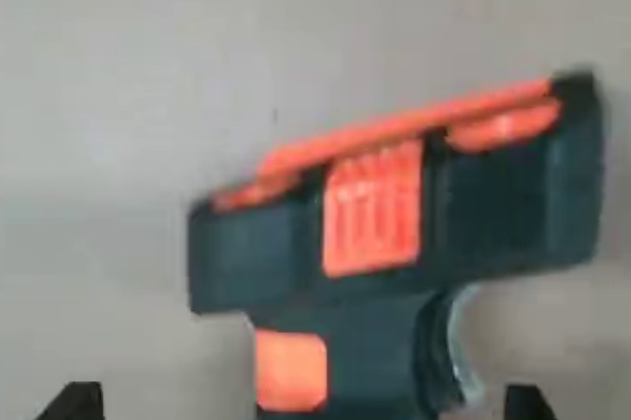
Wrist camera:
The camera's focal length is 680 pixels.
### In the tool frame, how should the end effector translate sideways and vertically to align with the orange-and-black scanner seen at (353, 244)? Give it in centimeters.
You'd move 1.0 centimeters to the right and 3.3 centimeters up.

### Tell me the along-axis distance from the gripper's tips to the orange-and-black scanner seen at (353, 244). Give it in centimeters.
0.9 centimeters in the pointing direction.

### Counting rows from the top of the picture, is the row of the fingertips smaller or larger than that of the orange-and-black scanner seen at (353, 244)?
The row number is larger for the fingertips.

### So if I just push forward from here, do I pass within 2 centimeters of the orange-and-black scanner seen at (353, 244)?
nope

